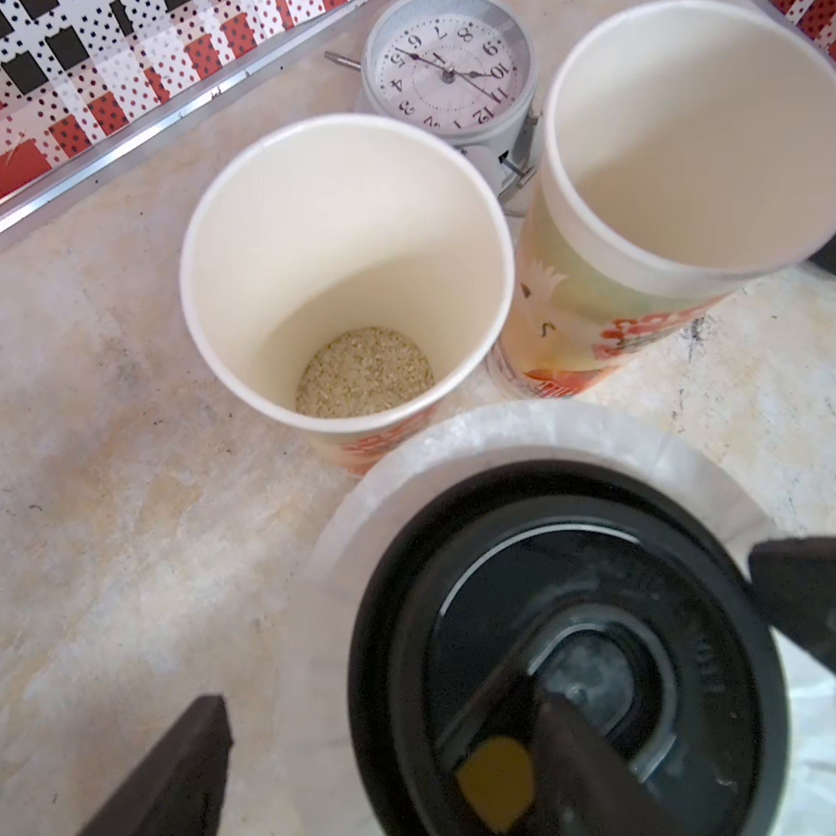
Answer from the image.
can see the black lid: yes
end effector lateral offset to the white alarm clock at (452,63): 5 cm to the right
